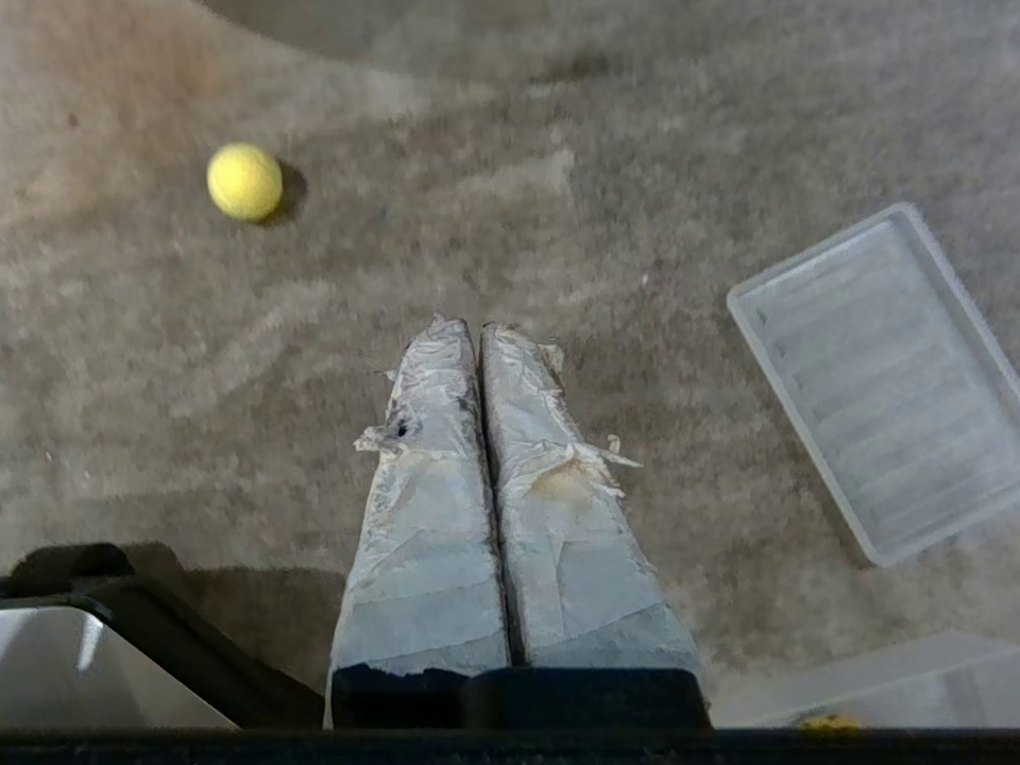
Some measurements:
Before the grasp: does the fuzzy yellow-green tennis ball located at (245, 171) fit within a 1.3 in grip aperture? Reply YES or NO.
NO

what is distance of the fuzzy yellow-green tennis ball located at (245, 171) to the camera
59.8 cm

